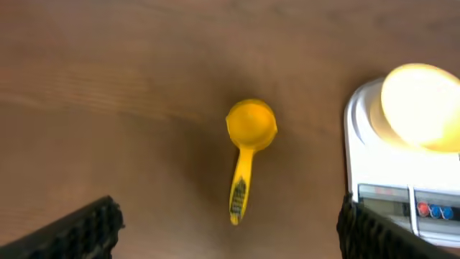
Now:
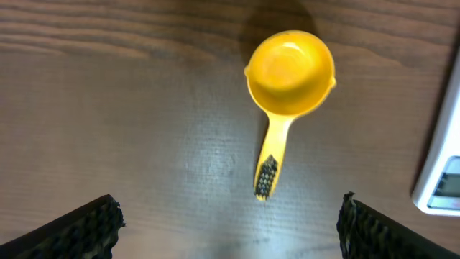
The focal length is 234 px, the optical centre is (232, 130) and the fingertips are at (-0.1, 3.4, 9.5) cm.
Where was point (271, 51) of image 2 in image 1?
[241, 107]
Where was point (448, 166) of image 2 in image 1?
[359, 190]
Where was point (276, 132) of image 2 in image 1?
[244, 158]
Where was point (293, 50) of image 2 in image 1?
[253, 109]
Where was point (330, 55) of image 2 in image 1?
[272, 112]
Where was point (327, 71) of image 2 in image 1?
[272, 122]
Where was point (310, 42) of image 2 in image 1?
[262, 105]
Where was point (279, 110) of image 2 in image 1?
[246, 142]
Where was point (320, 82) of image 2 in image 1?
[269, 129]
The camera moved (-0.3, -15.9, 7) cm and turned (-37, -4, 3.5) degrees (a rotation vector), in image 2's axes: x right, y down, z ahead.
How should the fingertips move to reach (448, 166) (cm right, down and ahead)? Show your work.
In image 1: (359, 190)
Lens distortion: small
Corrected for the turn = (359, 190) rotated by (37, 4, -3.5) degrees = (389, 22)
Parallax in y = 22 - 166 = -144 px
Pixels from centre = 22 - 130 = -108 px
Depth = (focal length · move down - pixels from centre · move ahead) / parallax = (234 · (-15.9) - (-108) · 7) / (-144) = (-3720.6 - (-756)) / (-144) = -2964.6 / (-144) = 20.6 cm
Right of the camera ≈ 19.2 cm
Down from the camera ≈ 3.2 cm
Offset = (right, down, depth) - fingertips = (19.2, 3.2, 20.6) - (-0.1, 3.4, 9.5) = (19.3, -0.2, 11.1) cm
Between the fingers? no
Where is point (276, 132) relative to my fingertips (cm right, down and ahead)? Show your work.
In image 1: (244, 158)
Lens distortion: small
Corrected for the turn = (244, 158) rotated by (37, 4, -3.5) degrees = (261, -8)
Parallax in y = -8 - 132 = -140 px
Pixels from centre = -8 - 130 = -138 px
Depth = (focal length · move down - pixels from centre · move ahead) / parallax = (234 · (-15.9) - (-138) · 7) / (-140) = (-3720.6 - (-966)) / (-140) = -2754.6 / (-140) = 19.7 cm
Right of the camera = (x - centre x) · depth / focal length = (276 - 232) · 19.7 / 234 = 3.7 cm
Down from the camera = (y - centre y) · depth / focal length = (132 - 130) · 19.7 / 234 = 0.2 cm
Offset = (right, down, depth) - fingertips = (3.7, 0.2, 19.7) - (-0.1, 3.4, 9.5) = (3.8, -3.2, 10.2) cm
Between the fingers? no
